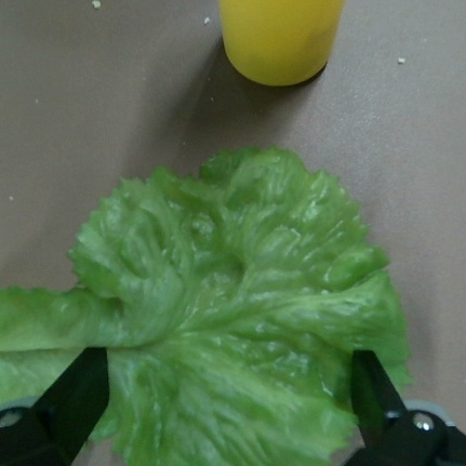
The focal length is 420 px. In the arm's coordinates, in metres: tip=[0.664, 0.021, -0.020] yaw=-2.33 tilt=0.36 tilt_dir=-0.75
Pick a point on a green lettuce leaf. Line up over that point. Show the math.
Green lettuce leaf: at (228, 292)
Spot straight below the gripper: (235, 360)
Gap right in the picture ≈ 0.000 m
Gap up in the picture ≈ 0.025 m
Picture right, in the arm's axes = (cos(yaw), sin(yaw)) = (cos(-2.33), sin(-2.33)) = (-0.688, -0.725)
Picture up, in the arm's axes = (-sin(yaw), cos(yaw)) = (0.725, -0.688)
Move = gap right × picture right + gap up × picture up = 0.000 × (-0.688, -0.725) + 0.025 × (0.725, -0.688) = (0.018, -0.017) m
Goal = tip + move = (0.664, 0.021) + (0.018, -0.017) = (0.682, 0.004) m
Length of the move = √(0.018² + (-0.017)²) = 0.025 m
Lined up to begin with (within 0.02 m)? 0.025 ≥ 0.02, so no
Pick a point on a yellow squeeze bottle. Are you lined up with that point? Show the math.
Yellow squeeze bottle: at (283, 11)
Spot straight below the gripper: (235, 360)
Gap right in the picture ≈ 0.020 m
Gap up in the picture ≈ 0.114 m
Picture right, in the arm's axes = (cos(yaw), sin(yaw)) = (cos(-2.33), sin(-2.33)) = (-0.688, -0.725)
Picture up, in the arm's axes = (-sin(yaw), cos(yaw)) = (0.725, -0.688)
Move = gap right × picture right + gap up × picture up = 0.020 × (-0.688, -0.725) + 0.114 × (0.725, -0.688) = (0.069, -0.093) m
Goal = tip + move = (0.664, 0.021) + (0.069, -0.093) = (0.733, -0.072) m
Length of the move = √(0.069² + (-0.093)²) = 0.116 m
Lined up (within 0.02 m)? 0.116 ≥ 0.02, so no
